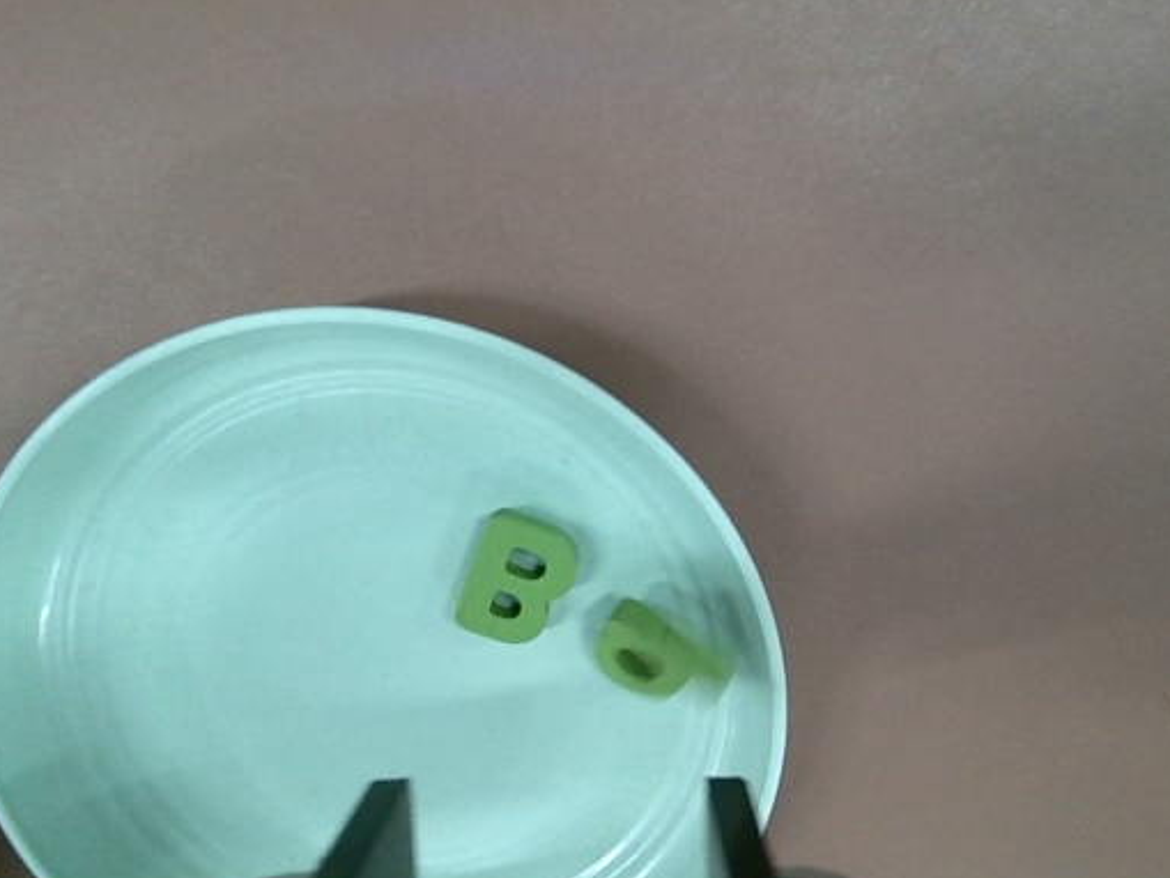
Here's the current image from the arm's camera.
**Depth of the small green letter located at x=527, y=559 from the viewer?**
approx. 9 inches

